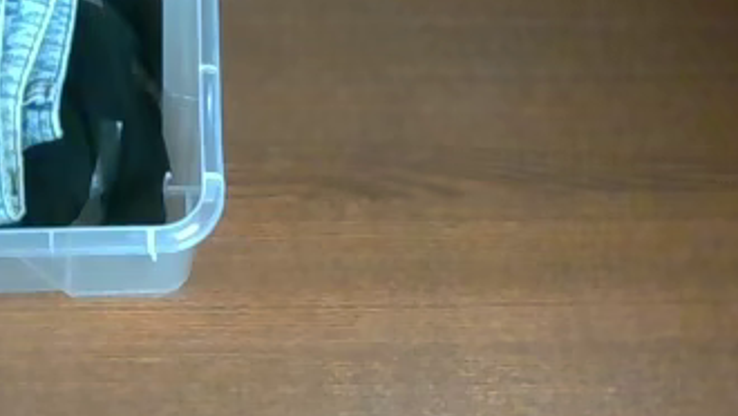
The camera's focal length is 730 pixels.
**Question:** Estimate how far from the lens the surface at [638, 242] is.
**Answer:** It's 51 cm away.

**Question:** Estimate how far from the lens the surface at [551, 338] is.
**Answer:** It's 47 cm away.

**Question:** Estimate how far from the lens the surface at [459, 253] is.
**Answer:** It's 48 cm away.

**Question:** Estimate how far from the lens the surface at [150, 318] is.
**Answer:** It's 42 cm away.

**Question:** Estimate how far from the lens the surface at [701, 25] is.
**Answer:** It's 59 cm away.

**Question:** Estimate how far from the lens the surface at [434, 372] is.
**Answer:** It's 44 cm away.

